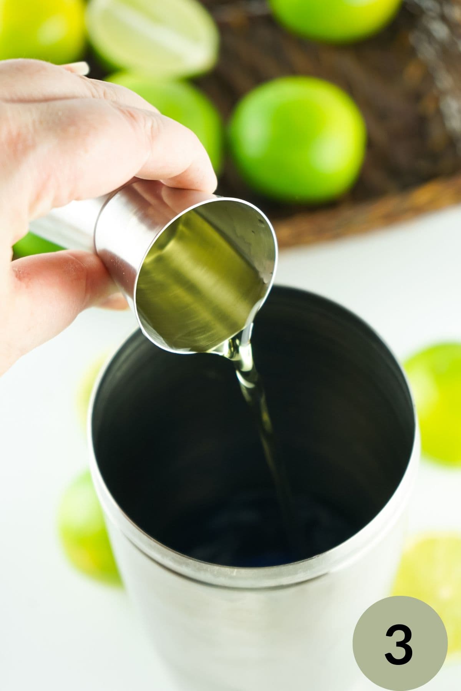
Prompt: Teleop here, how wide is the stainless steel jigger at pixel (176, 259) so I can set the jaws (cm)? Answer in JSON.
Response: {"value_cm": 4.2}

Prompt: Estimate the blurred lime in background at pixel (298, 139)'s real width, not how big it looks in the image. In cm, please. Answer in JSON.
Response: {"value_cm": 5.0}

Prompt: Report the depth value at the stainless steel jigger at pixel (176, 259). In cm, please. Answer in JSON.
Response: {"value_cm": 32.4}

